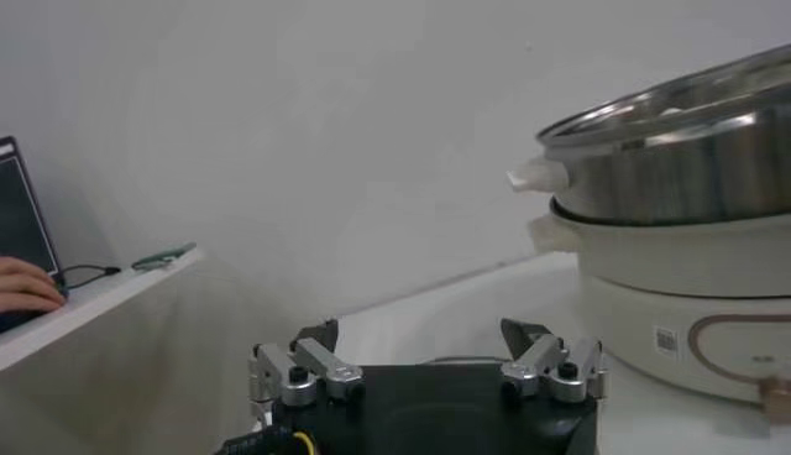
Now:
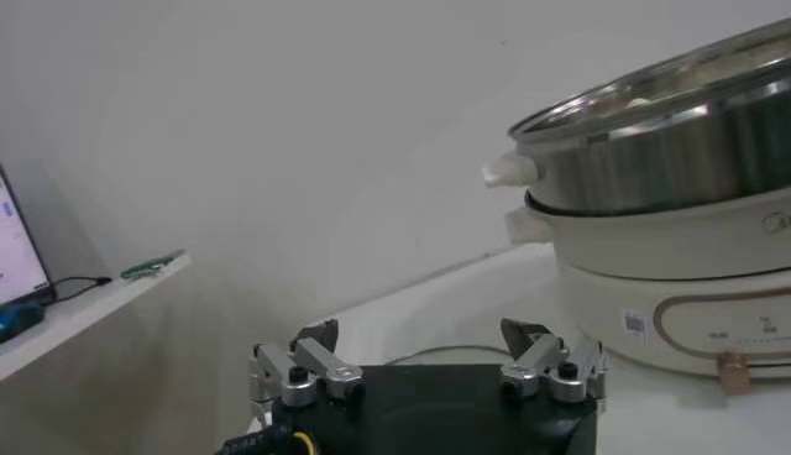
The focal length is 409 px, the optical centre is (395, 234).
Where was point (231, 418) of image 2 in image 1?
[232, 418]
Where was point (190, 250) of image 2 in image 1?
[201, 245]
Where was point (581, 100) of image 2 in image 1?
[614, 108]
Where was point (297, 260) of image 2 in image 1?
[308, 260]
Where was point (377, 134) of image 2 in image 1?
[395, 136]
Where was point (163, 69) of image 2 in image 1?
[184, 63]
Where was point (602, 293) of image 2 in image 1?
[631, 308]
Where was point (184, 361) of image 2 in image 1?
[189, 357]
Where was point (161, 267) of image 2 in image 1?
[172, 260]
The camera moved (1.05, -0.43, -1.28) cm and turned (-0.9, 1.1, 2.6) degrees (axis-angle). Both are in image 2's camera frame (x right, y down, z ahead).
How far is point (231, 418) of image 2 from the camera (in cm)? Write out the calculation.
Match in image 1: (232, 418)
Lens distortion: small
With the camera's turn undone = (232, 418) rotated by (0.9, -1.1, -2.6) degrees = (232, 419)
Disparity in x = 232 - 231 = 1 px, too small to triangulate
Estimated depth ≈ 84.7 cm
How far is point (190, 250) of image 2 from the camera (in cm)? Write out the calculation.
Match in image 1: (201, 245)
Lens distortion: small
With the camera's turn undone = (201, 245) rotated by (0.9, -1.1, -2.6) degrees = (192, 248)
Disparity in x = 192 - 190 = 2 px, too small to triangulate
Estimated depth ≈ 75.0 cm
